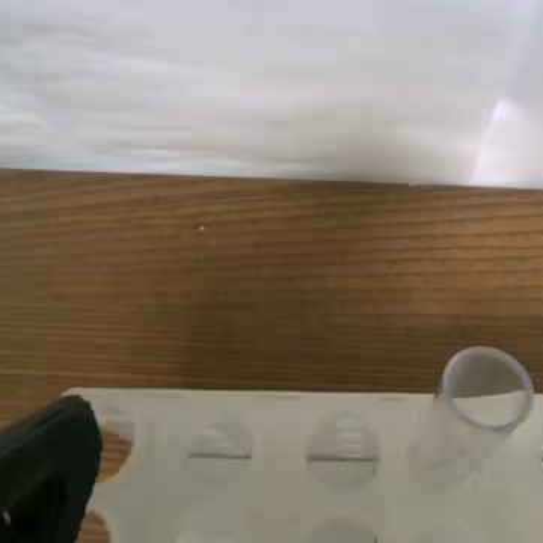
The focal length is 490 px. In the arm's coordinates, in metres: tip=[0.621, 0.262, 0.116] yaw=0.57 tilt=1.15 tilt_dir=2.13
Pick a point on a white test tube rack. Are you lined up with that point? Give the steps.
White test tube rack: at (352, 468)
Going straight down, the gripper lands at: (344, 456)
Gap right in the image: about 0.002 m
Gap up in the image: about -0.002 m
Image right, in the arm's axes = (cos(yaw), sin(yaw)) = (cos(0.57), sin(0.57)) = (0.842, 0.540)
Image up, in the arm's axes = (-sin(yaw), cos(yaw)) = (-0.540, 0.842)
Move = gap right * image right + gap up * image up = 0.002 * (0.842, 0.540) + (-0.002) * (-0.540, 0.842) = (0.003, -0.001) m
Goal = tip + move = (0.621, 0.262) + (0.003, -0.001) = (0.624, 0.261) m
Distance to move = sqrt(0.003^2 + (-0.001)^2) = 0.003 m
Lined up (within 0.02 m)? 0.003 < 0.02, so yes
